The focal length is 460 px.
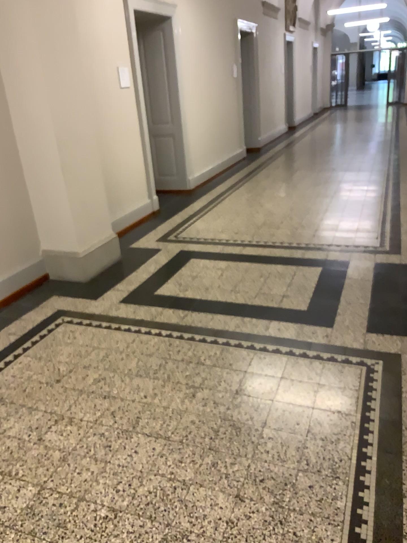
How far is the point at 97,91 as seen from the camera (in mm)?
4188

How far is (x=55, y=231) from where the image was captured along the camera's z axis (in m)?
3.90

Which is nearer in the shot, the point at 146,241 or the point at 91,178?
the point at 91,178

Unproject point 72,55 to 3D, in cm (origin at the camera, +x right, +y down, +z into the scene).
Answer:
(-106, -172, 366)

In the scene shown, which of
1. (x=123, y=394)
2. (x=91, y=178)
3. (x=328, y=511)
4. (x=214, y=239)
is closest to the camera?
(x=328, y=511)

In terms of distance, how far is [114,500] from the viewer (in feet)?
6.03

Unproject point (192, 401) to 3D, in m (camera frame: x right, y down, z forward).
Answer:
(-0.06, 0.68, 2.38)

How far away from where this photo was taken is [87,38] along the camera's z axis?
12.8 feet

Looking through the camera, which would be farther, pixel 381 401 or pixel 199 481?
pixel 381 401

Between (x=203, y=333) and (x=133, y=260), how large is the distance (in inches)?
62.2

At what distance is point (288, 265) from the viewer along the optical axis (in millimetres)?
4008

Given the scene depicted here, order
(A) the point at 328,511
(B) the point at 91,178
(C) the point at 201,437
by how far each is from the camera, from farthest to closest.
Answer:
(B) the point at 91,178
(C) the point at 201,437
(A) the point at 328,511

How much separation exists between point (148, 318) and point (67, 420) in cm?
109

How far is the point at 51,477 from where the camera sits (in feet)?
6.48

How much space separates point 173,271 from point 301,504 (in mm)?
2540

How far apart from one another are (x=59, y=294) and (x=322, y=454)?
254 centimetres

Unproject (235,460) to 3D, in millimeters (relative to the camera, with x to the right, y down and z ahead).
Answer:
(135, 829, 1988)

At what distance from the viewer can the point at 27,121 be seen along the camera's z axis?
11.6 ft

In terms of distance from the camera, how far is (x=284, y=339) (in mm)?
2879

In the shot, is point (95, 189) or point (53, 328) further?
point (95, 189)

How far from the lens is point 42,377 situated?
8.75 feet

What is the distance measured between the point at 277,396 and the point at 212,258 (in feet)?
6.81

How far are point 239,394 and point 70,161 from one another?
2.44 m
